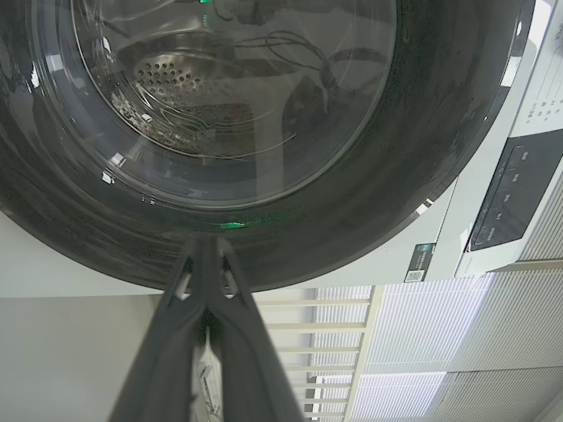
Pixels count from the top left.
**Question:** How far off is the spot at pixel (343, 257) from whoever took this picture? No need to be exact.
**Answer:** The depth is 16 inches.

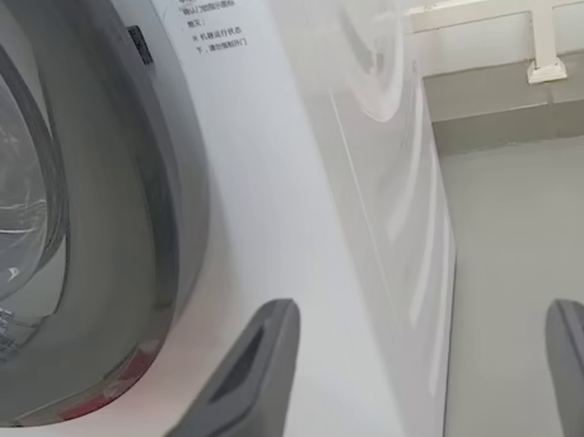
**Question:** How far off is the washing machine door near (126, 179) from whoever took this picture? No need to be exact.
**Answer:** The depth is 14 inches.

